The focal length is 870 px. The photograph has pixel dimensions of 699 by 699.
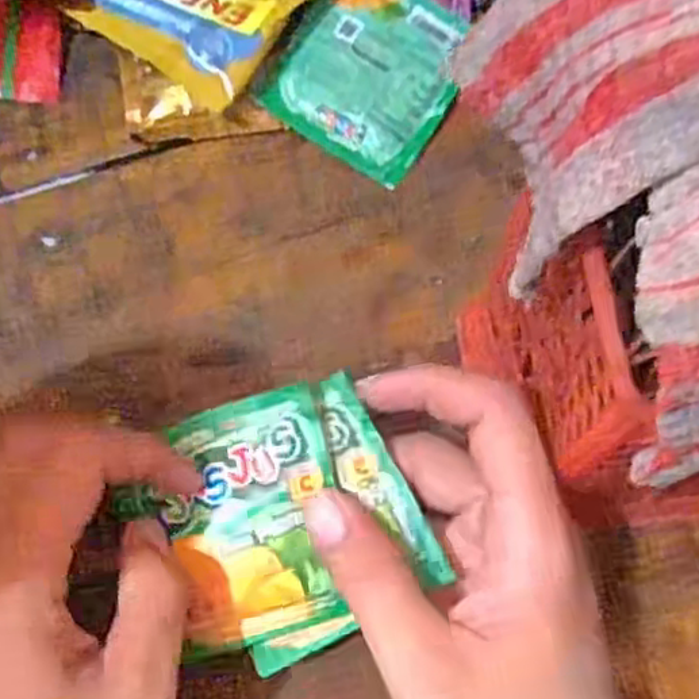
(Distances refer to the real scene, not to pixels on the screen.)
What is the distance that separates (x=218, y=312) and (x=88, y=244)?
2.52 inches

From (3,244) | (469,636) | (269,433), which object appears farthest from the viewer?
(3,244)

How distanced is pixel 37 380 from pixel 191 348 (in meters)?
0.06

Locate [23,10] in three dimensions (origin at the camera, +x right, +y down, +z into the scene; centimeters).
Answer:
(-14.4, -14.8, 39.3)

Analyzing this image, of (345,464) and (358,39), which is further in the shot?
(358,39)

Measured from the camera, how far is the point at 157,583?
253 mm

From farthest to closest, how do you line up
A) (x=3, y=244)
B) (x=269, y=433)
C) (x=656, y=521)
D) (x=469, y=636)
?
(x=3, y=244) → (x=656, y=521) → (x=269, y=433) → (x=469, y=636)

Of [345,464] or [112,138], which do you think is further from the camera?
[112,138]

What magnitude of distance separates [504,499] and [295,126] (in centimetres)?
20.2

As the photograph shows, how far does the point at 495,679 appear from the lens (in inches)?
9.49

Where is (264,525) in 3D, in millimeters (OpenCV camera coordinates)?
(-28, 57, 277)

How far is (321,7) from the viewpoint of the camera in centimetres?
38.9

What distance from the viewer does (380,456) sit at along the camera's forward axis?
28.5 cm

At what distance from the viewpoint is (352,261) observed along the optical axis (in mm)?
364

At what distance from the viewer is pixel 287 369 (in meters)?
0.35

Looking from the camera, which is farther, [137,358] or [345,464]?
[137,358]

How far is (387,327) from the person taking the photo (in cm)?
35.1

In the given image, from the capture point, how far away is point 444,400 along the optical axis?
0.27 meters

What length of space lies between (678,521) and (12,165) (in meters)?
0.30

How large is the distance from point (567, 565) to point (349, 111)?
22.0cm

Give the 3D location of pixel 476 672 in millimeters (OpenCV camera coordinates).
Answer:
(36, 92, 241)

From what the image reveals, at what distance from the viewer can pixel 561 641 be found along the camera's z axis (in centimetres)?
24.5

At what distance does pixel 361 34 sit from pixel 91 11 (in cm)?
11.4
